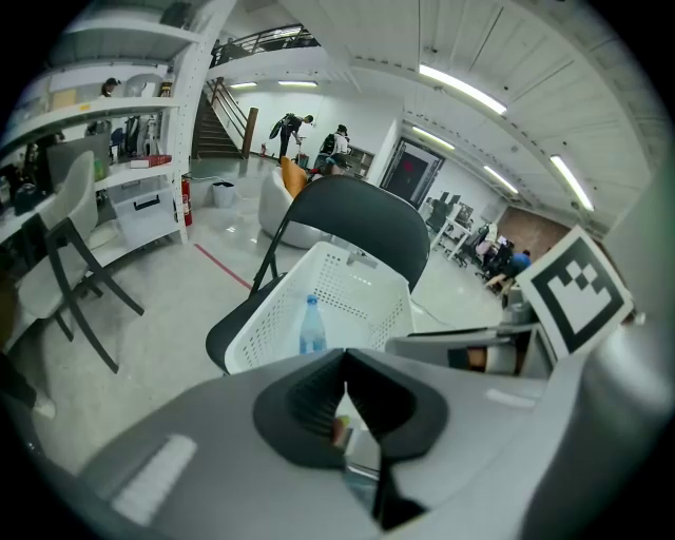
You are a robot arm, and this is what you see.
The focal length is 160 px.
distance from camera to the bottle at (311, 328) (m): 0.366
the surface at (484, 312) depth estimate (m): 1.880
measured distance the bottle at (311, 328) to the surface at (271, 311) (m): 0.154
